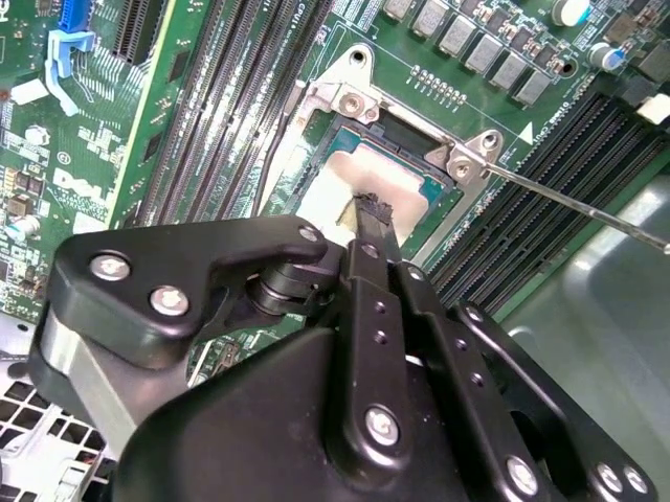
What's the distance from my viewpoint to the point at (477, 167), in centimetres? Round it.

15 centimetres.

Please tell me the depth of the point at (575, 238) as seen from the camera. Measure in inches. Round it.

7 inches.

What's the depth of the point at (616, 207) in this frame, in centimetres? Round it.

16 centimetres.

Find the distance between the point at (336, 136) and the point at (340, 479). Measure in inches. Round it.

5 inches.

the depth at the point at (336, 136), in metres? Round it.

0.15 metres.

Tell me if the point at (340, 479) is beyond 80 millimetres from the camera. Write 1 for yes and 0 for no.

0

